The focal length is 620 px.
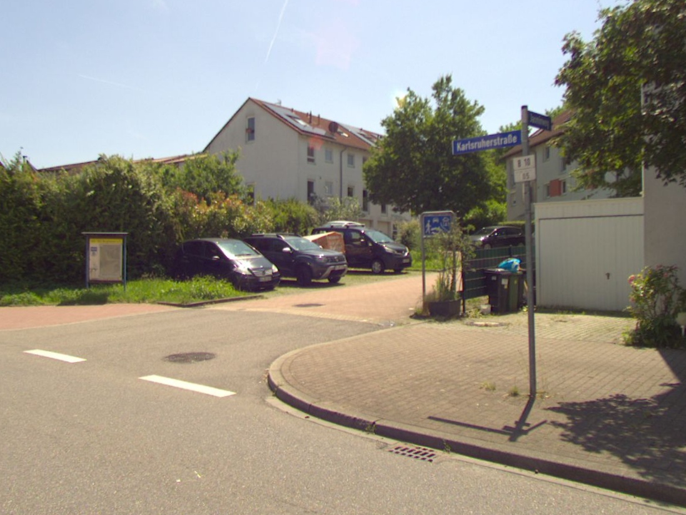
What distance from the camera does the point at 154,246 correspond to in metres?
20.5

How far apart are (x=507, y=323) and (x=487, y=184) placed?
32428mm

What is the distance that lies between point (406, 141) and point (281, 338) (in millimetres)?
35220

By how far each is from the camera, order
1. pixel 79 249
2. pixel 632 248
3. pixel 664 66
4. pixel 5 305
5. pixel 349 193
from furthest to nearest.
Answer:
pixel 349 193 > pixel 79 249 > pixel 5 305 > pixel 632 248 > pixel 664 66

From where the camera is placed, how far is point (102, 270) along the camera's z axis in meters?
16.5

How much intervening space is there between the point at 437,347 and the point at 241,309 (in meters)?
6.48

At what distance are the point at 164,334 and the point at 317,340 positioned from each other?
9.60ft

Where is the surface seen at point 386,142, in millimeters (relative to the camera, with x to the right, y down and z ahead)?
(3007, -7903, 44186)

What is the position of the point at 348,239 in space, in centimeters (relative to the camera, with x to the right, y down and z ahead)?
(17, -70, 2520)

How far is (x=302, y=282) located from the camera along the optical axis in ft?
66.9

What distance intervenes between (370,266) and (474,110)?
24.7 meters

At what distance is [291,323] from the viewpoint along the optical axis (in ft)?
39.0

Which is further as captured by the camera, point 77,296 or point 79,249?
point 79,249

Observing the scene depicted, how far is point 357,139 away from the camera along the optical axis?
193 feet

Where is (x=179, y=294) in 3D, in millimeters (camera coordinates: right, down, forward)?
(-4277, 930, 16030)

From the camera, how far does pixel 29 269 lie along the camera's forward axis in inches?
702

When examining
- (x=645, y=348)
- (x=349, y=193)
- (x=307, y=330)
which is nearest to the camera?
(x=645, y=348)

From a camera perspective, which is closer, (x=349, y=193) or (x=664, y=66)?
(x=664, y=66)

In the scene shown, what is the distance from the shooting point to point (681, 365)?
7744 mm

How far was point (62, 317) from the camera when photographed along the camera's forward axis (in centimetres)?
1371

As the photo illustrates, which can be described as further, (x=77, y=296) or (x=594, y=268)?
(x=77, y=296)

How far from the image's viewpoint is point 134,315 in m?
14.0

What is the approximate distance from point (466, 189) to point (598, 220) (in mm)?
30454
